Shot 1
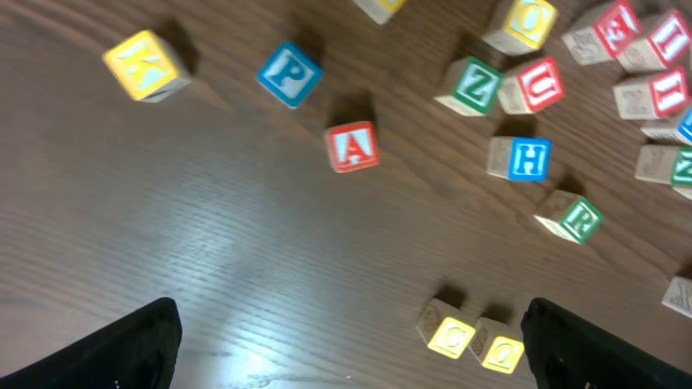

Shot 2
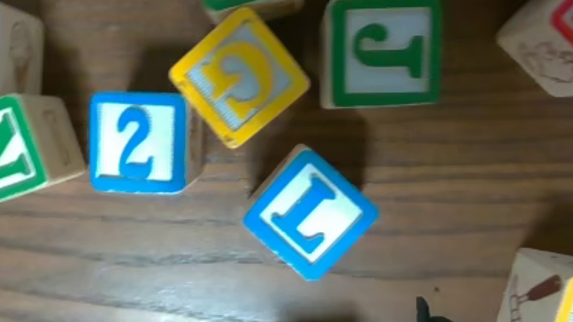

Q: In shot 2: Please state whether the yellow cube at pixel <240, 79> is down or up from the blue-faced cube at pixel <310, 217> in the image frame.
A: up
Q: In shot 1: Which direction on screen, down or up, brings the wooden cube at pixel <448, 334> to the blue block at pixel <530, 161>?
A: up
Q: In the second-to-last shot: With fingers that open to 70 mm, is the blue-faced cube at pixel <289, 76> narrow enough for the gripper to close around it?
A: yes
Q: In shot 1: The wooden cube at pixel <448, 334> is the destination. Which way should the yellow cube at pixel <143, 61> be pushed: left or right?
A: right
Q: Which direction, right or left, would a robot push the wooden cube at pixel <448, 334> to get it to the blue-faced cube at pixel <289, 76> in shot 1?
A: left
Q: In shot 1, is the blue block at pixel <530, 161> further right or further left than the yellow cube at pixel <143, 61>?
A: right
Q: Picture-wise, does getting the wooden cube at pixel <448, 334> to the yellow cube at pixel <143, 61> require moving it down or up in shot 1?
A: up
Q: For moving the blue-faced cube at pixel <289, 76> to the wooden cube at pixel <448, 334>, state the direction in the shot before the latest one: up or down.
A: down
